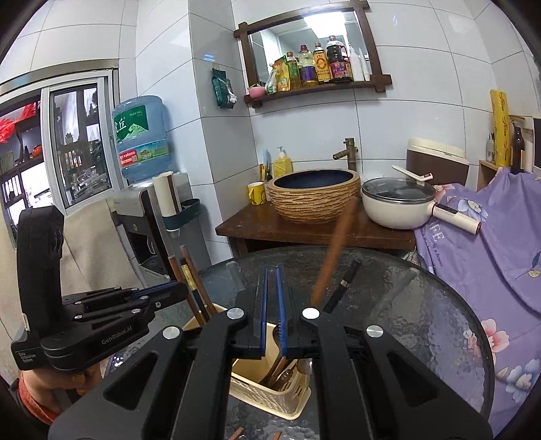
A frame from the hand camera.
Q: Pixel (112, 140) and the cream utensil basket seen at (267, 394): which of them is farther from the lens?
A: Pixel (112, 140).
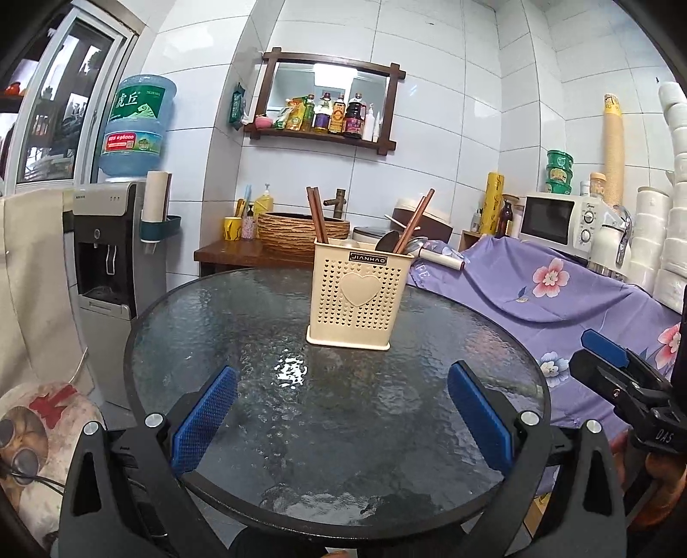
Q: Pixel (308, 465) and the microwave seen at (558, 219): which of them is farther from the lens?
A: The microwave seen at (558, 219).
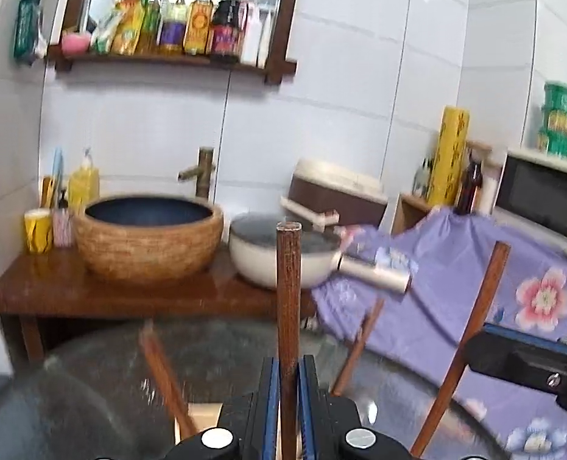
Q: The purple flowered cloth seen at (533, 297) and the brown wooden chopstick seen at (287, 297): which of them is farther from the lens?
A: The purple flowered cloth.
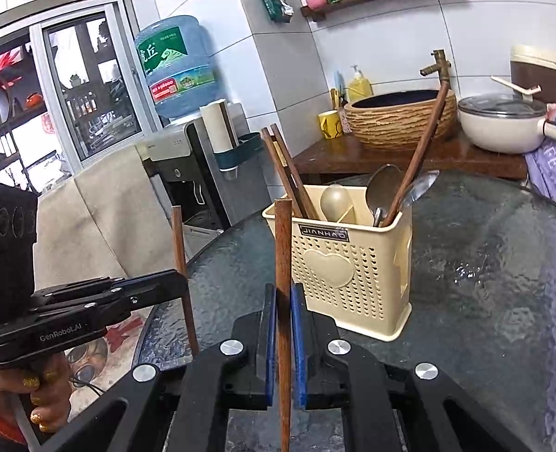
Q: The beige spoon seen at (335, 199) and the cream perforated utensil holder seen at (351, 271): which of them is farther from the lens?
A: The beige spoon.
